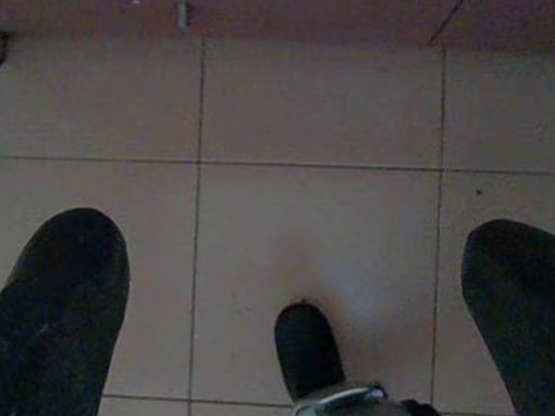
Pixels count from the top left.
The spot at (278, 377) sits 0.660 metres from the camera.
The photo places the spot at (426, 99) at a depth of 0.663 metres.
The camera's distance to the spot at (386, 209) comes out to 0.659 metres.
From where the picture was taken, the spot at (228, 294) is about 0.662 metres away.
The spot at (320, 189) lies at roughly 0.663 metres from the camera.
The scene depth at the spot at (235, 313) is 0.661 metres.
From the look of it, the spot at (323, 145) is 0.665 metres from the camera.
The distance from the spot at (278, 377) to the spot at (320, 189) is 0.235 metres.
